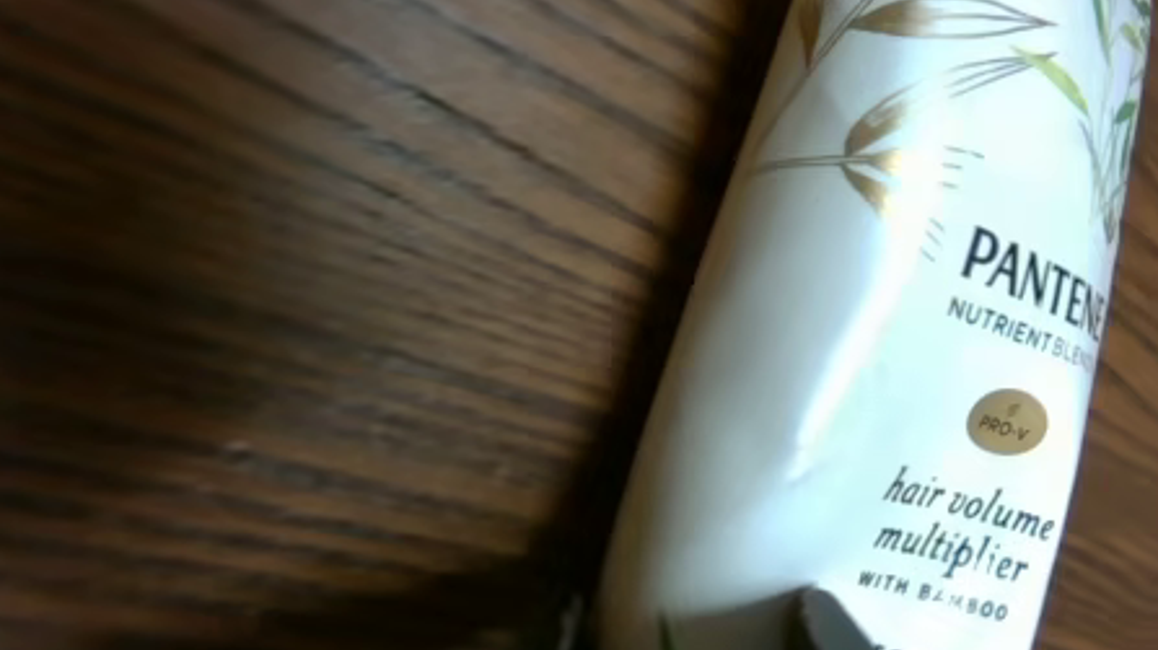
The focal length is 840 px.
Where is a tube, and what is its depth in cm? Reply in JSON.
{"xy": [858, 454], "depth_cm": 9.3}
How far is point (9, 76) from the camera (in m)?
0.071
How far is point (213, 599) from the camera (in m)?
0.086
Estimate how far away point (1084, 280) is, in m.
0.104
